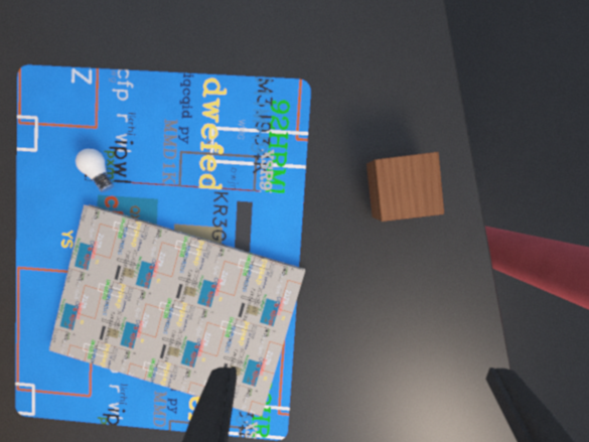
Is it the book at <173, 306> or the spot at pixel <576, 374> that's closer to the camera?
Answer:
That would be the book at <173, 306>.
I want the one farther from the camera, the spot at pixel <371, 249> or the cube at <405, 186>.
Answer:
That's the spot at pixel <371, 249>.
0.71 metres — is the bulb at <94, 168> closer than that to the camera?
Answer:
Yep
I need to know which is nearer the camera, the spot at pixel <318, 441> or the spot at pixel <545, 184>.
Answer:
The spot at pixel <318, 441> is nearer.
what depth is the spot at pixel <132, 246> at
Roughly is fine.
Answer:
0.37 metres from the camera.
